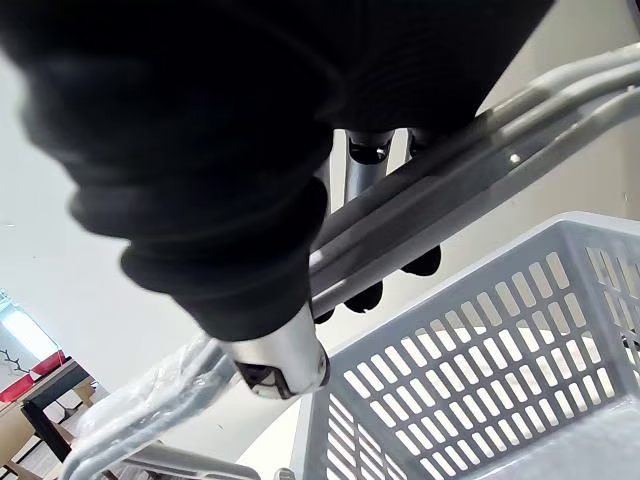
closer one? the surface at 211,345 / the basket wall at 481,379 The surface at 211,345
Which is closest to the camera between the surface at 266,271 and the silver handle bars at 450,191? The surface at 266,271
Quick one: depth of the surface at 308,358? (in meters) Approximately 0.092 m
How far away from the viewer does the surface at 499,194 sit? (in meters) Approximately 0.092 m
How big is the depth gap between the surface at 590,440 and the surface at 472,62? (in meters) Approximately 0.207 m
